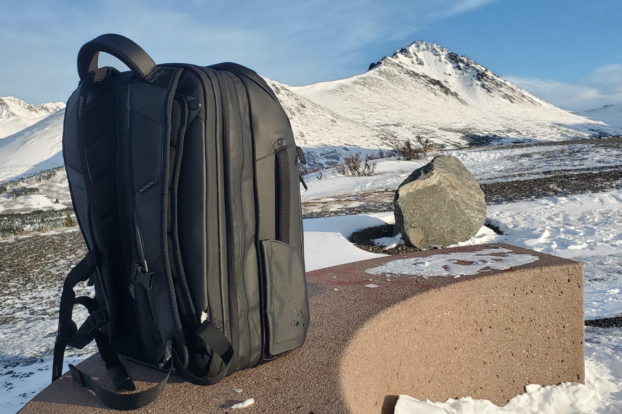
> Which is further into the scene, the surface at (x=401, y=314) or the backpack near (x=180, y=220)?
the surface at (x=401, y=314)
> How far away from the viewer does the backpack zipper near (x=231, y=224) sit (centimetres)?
about 91.3 centimetres
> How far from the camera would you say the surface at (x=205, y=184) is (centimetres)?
about 89.3 centimetres
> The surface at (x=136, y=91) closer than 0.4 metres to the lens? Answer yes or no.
no
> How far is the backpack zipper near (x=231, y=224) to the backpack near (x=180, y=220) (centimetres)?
about 7.6 centimetres
